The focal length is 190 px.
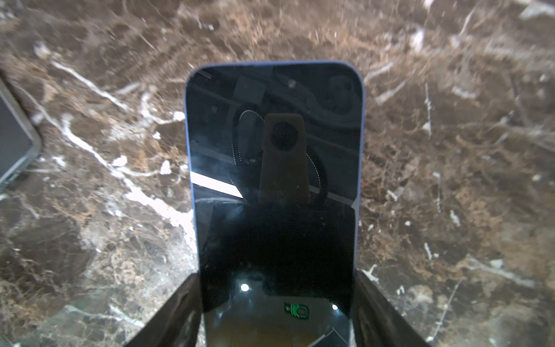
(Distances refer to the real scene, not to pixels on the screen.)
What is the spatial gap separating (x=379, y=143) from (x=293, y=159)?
8.8 centimetres

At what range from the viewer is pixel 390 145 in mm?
135

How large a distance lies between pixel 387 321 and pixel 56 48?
286 millimetres

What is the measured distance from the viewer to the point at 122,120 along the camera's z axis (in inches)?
6.12

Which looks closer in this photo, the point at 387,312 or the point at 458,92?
the point at 387,312

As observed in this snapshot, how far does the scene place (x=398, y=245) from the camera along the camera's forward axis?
0.429ft

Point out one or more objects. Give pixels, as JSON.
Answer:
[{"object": "blue phone", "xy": [275, 150]}]

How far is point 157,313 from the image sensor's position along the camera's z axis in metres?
0.068

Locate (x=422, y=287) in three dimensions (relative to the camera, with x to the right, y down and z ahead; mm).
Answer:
(96, 71, 128)

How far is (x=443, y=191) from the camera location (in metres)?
0.130

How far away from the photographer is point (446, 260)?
0.419ft

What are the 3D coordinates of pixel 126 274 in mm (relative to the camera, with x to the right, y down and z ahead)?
(-116, 74, 148)

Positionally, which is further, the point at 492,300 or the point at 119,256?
the point at 119,256

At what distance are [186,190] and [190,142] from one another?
0.077 metres

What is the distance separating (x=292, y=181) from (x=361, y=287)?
5.1cm

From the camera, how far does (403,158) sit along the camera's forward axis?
0.439 feet

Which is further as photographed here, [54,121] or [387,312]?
[54,121]

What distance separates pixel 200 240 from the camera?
86 mm
